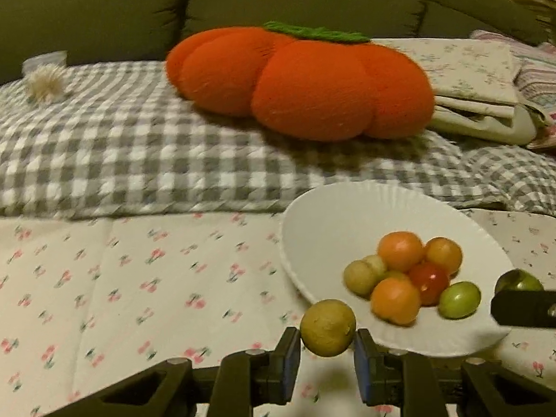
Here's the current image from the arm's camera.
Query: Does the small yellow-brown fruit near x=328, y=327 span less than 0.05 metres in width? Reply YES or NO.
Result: YES
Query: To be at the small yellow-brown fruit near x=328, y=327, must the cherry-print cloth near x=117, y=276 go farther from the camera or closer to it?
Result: closer
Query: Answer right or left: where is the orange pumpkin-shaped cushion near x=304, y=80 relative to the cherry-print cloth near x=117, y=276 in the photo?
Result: right
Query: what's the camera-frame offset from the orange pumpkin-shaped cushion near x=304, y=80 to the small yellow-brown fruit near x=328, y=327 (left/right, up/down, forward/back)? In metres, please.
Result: right by 0.023, down by 0.199, back by 0.179
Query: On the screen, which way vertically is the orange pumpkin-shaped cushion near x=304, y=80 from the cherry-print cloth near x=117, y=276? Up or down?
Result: up
